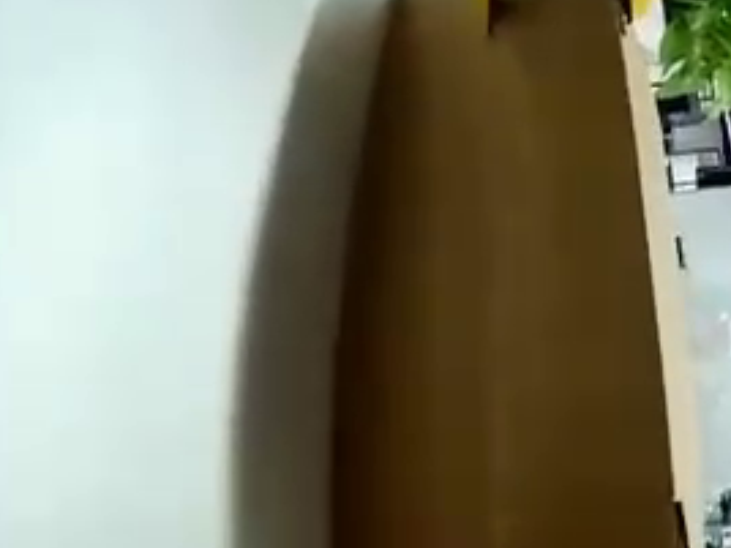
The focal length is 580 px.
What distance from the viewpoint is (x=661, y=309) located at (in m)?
0.109

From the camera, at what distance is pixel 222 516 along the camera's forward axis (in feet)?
0.408

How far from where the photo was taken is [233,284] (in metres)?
0.144

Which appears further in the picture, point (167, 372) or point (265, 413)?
point (265, 413)

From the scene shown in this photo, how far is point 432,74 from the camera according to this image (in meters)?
0.184

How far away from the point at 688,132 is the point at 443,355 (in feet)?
20.701

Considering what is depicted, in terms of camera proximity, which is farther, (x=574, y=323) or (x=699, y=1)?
(x=699, y=1)

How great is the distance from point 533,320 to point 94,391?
9.4 centimetres

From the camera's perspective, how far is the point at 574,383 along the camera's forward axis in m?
0.108

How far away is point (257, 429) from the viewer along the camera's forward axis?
0.141 m

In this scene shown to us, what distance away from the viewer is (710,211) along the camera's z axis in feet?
16.596

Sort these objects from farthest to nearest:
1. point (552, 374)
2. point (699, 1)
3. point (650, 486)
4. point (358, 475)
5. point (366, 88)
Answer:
point (699, 1) > point (366, 88) > point (358, 475) > point (552, 374) > point (650, 486)

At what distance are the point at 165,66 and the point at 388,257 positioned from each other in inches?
3.13

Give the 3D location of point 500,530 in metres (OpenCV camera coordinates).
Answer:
(0.025, 0.052, 0.106)

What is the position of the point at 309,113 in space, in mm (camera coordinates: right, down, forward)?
(-21, -51, 182)

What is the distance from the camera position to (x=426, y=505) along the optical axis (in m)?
0.120

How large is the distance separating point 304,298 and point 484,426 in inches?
2.79

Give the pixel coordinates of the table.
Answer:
(15, 287)
